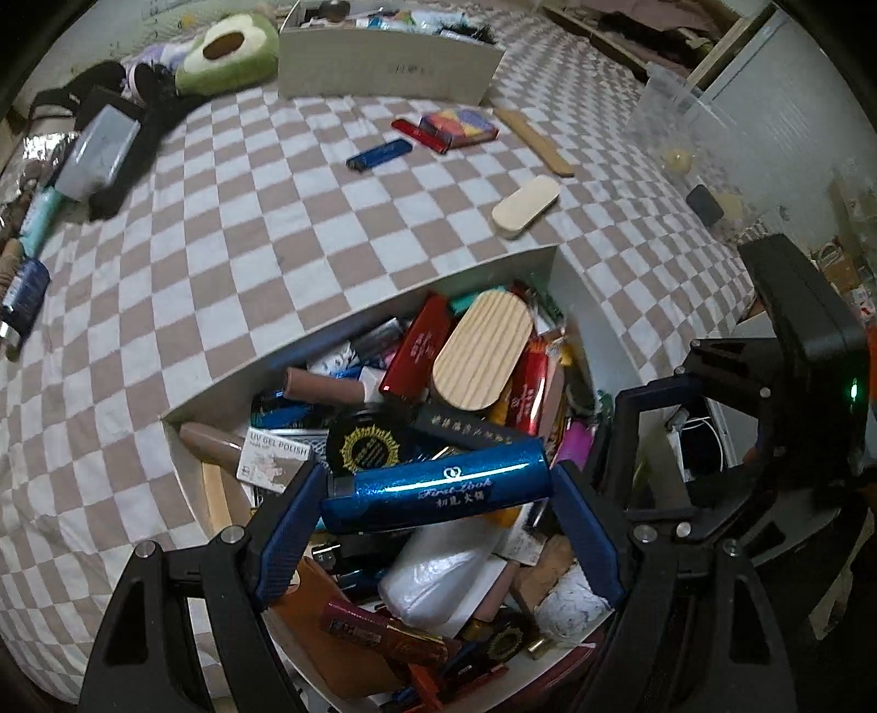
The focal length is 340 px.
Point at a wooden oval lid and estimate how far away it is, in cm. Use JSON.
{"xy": [473, 365], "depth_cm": 20.1}
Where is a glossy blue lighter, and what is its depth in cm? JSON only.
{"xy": [500, 476], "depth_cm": 11.3}
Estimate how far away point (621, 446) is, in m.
0.163
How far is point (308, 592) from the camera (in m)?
0.155
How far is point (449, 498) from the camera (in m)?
0.111
